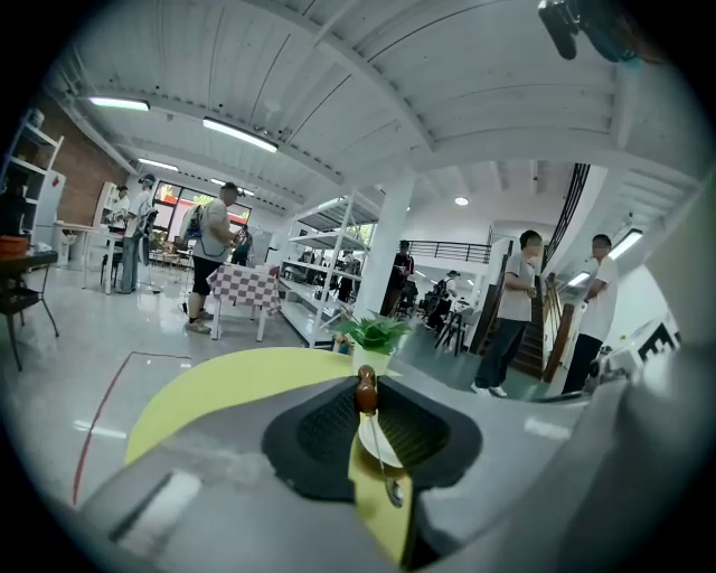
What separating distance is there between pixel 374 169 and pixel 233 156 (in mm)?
3057

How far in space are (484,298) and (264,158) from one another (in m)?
4.925

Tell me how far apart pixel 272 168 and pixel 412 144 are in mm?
2969

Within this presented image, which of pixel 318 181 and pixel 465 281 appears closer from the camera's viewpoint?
pixel 318 181

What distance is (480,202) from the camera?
5.110 meters

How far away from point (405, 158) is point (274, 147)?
71.73 inches

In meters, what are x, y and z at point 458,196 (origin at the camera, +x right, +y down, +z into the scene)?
(3.809, -3.649, 5.610)

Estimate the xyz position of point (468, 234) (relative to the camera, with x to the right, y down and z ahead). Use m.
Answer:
(3.970, -2.031, 5.491)

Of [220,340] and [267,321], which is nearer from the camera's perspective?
[220,340]

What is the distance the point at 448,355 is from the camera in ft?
7.516

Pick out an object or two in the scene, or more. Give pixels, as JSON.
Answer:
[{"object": "spoon", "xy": [365, 392]}]

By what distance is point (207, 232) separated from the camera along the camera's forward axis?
4.145 feet

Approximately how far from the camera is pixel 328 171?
271.8 centimetres

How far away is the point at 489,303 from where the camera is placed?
2.473 m

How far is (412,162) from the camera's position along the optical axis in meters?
1.786

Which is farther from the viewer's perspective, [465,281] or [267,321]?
[465,281]

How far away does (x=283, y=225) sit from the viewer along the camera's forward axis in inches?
210.12

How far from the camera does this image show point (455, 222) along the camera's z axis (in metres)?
5.809
